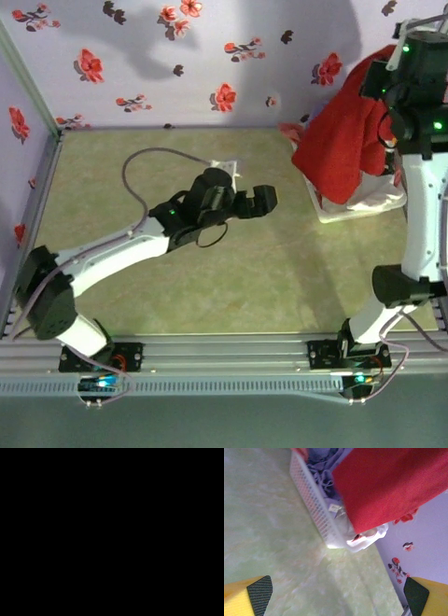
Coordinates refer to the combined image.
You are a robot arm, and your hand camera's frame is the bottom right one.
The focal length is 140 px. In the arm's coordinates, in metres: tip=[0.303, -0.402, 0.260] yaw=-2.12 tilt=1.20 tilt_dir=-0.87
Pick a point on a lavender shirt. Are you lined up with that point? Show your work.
Lavender shirt: pixel (323, 466)
Going straight down, the gripper lands at: (254, 601)
Gap right in the image ≈ 0.048 m
Gap up in the image ≈ 0.340 m
Image right, in the arm's axes = (cos(yaw), sin(yaw)) = (cos(-2.12), sin(-2.12)) = (-0.522, -0.853)
Image up, in the arm's axes = (-sin(yaw), cos(yaw)) = (0.853, -0.522)
Move = gap right · image right + gap up · image up = 0.048 · (-0.522, -0.853) + 0.340 · (0.853, -0.522) = (0.265, -0.218) m
Goal = tip + move = (0.303, -0.402) + (0.265, -0.218) = (0.568, -0.620) m
Distance to move = √(0.265² + (-0.218)²) = 0.343 m
Lined up (within 0.02 m)? 0.343 ≥ 0.02, so no
